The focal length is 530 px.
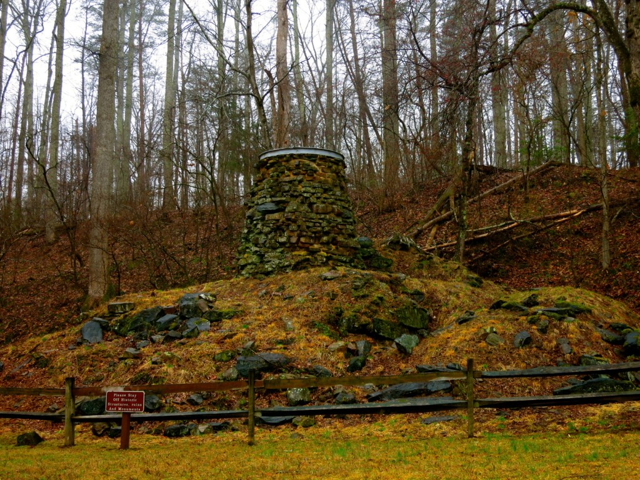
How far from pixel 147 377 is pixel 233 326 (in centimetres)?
180

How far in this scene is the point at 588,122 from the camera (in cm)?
2362

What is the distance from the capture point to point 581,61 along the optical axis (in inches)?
723

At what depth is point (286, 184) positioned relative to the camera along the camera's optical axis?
11.6 metres

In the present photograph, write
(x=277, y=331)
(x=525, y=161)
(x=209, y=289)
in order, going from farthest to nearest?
(x=525, y=161)
(x=209, y=289)
(x=277, y=331)

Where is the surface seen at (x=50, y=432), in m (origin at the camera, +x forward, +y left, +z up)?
(7.31, 3.72, -2.66)

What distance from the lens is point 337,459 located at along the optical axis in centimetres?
511

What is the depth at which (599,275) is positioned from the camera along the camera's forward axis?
1234cm

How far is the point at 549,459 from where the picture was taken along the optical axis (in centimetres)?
472

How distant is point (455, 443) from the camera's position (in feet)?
18.5

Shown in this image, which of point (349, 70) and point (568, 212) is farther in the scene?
point (349, 70)

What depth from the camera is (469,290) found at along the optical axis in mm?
10914

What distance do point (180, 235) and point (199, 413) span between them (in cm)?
1214

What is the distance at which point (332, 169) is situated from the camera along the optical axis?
39.3 feet

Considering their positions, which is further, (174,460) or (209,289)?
(209,289)

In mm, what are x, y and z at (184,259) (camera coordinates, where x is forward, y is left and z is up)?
(14867, 3816, -553)

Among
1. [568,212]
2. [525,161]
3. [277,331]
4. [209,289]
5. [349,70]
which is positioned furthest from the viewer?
[349,70]

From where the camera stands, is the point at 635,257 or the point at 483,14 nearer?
the point at 483,14

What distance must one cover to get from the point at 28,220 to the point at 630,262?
21.5 metres

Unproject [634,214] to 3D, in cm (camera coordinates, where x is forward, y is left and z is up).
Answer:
(1290, -765, 62)

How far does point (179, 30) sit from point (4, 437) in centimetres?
2150

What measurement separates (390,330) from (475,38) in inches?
236

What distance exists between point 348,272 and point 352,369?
289 cm
